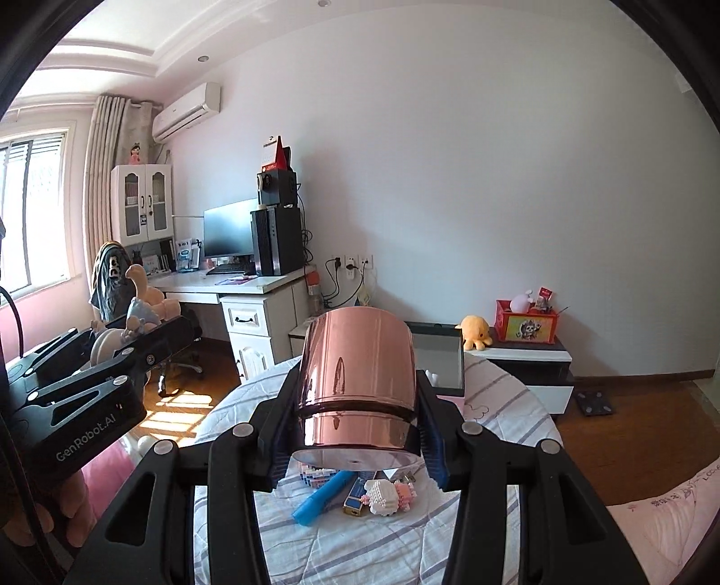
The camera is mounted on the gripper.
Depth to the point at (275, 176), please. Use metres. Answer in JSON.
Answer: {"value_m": 1.341}
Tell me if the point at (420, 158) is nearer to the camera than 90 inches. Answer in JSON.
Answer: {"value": true}
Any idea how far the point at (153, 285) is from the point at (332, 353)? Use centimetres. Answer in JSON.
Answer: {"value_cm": 207.3}
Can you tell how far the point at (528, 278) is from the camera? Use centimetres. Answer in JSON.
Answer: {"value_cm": 132.9}
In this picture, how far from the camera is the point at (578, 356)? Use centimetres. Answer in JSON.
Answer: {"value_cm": 132.5}
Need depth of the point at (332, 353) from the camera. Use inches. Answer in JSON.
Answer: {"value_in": 3.8}
